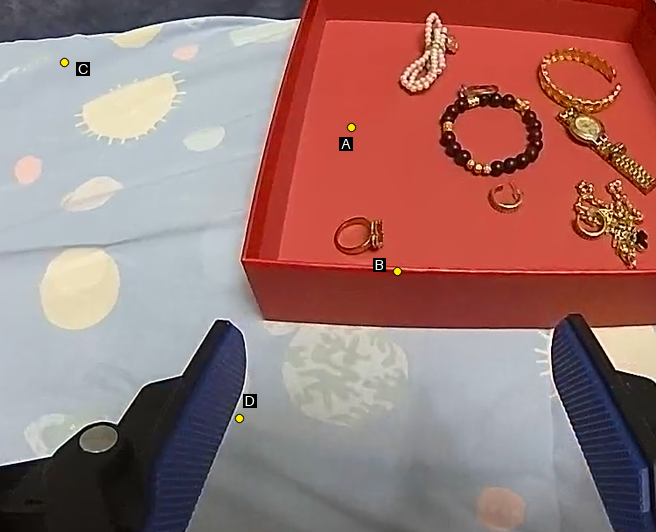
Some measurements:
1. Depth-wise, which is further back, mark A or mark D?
mark A
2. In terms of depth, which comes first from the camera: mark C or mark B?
mark B
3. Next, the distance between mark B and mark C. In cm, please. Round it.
31 centimeters
